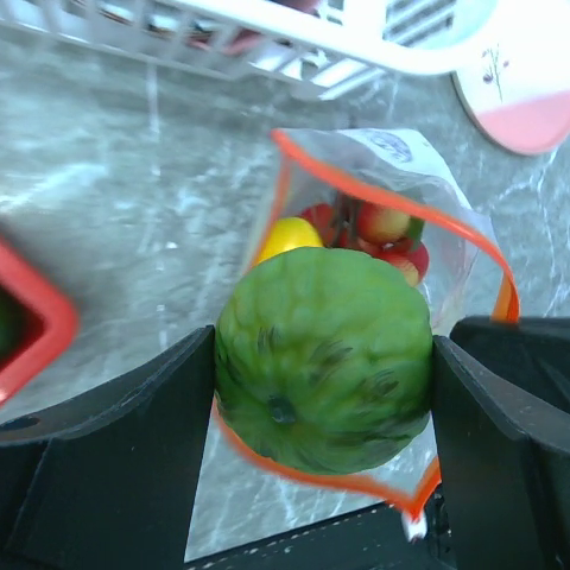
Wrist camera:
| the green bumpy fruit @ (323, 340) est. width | 6.1 cm |
